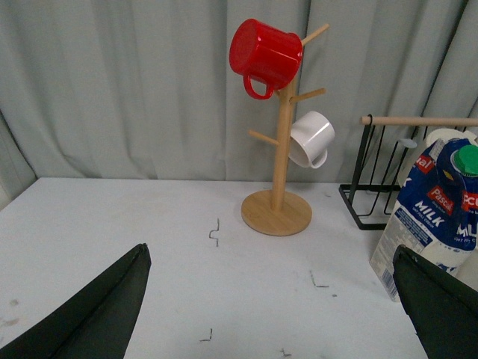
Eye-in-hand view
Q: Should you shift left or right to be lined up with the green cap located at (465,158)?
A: right
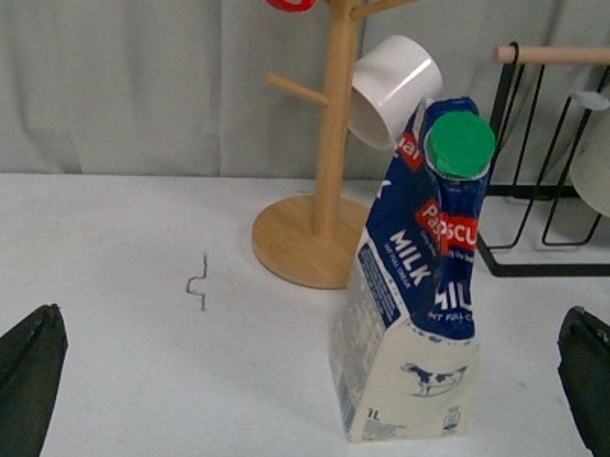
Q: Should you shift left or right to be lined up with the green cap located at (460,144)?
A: right
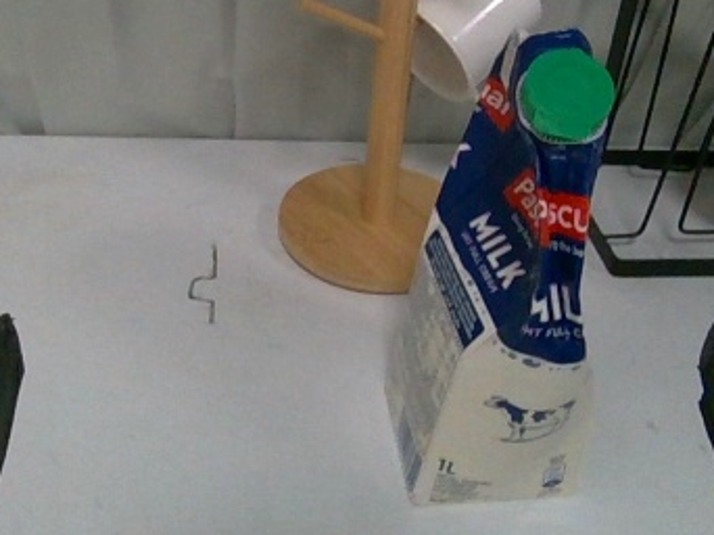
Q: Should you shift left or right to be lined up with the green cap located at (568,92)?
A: right
